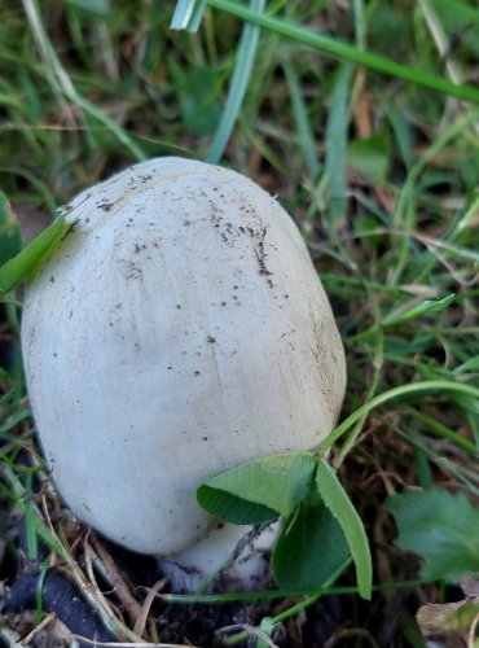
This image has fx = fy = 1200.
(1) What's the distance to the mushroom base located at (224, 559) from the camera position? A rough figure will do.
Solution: ~8 inches.
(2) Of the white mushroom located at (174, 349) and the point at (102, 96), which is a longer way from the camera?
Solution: The point at (102, 96).
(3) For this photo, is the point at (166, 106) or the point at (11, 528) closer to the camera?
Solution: The point at (11, 528).
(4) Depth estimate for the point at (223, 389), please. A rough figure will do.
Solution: ~7 inches.
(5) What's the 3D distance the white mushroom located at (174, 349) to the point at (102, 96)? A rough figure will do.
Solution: ~5 inches.
